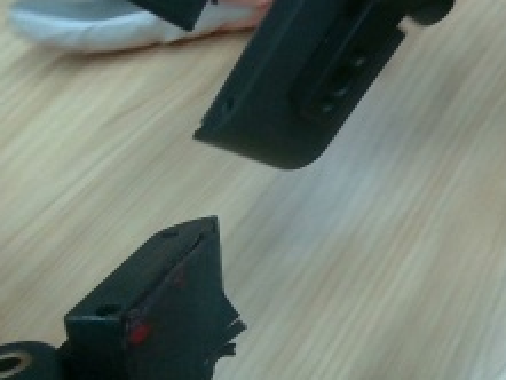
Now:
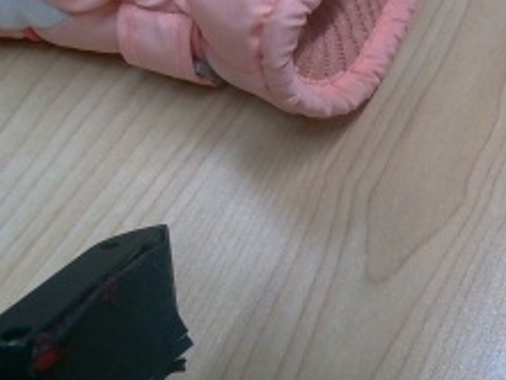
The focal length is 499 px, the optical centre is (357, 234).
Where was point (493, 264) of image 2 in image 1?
out of view
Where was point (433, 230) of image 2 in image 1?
out of view
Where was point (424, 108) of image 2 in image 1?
out of view
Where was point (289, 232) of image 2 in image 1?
[497, 228]
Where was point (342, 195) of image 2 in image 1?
out of view
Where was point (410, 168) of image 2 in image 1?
out of view
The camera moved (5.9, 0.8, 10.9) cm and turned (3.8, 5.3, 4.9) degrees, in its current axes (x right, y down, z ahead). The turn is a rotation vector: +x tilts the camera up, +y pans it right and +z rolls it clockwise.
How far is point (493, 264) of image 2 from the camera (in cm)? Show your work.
In image 1: out of view, so can't triangulate
Depth by eye ≈ 11.8 cm
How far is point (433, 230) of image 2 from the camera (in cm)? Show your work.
In image 1: out of view, so can't triangulate
Depth by eye ≈ 12.3 cm
